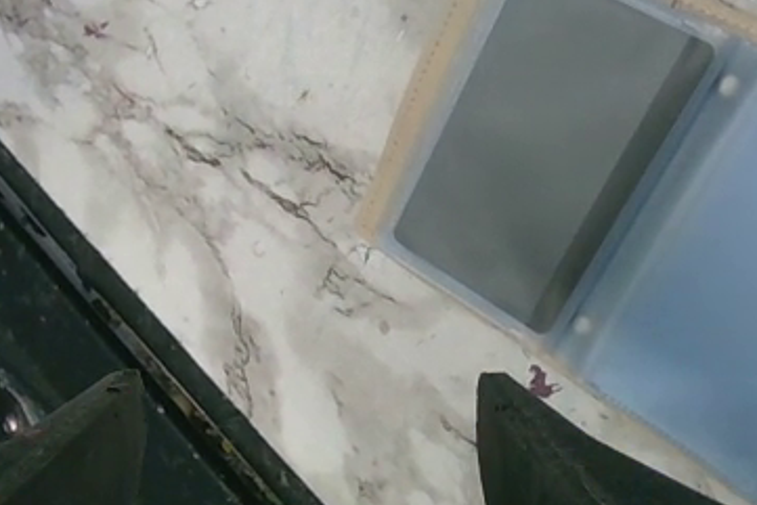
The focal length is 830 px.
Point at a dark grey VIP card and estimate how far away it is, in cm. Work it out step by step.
Position in the image: (577, 86)
Opposite edges: (468, 286), (622, 4)
Apparent size = √((622 − 468)² + (286 − 4)²) = 321 px
True size ≈ 8.4 cm
Depth = focal length × true size / apparent size = 830 × 8.4 / 321 = 21.7 cm
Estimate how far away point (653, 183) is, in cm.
20.9
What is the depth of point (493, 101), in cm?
22.2
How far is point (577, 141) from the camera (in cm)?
21.1
